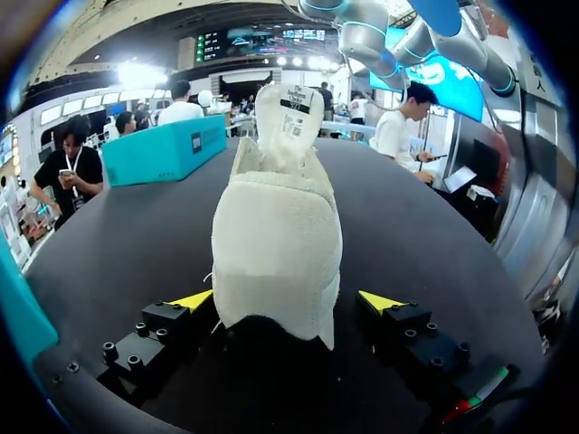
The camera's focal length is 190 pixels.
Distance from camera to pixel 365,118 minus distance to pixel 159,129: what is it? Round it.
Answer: 144 inches.
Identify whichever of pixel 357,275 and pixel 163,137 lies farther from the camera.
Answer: Pixel 163,137.
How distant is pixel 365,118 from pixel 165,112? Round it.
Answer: 173 inches.
